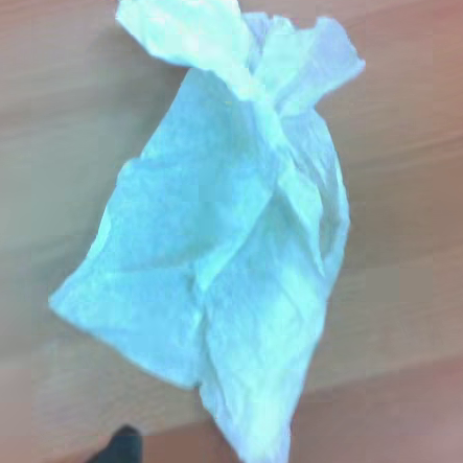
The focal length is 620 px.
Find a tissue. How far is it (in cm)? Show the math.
Location: (228, 240)
Opposite edges: (109, 199), (347, 235)
Span in pixels = √((347 - 109)² + (235 - 199)²) = 241 px
Physical span ≈ 9.5 cm
Depth = focal length · physical span / span in pixels = 620 · 9.5 / 241 = 24.4 cm
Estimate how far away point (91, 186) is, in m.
0.26
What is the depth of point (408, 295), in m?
0.25
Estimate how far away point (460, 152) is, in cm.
25.8
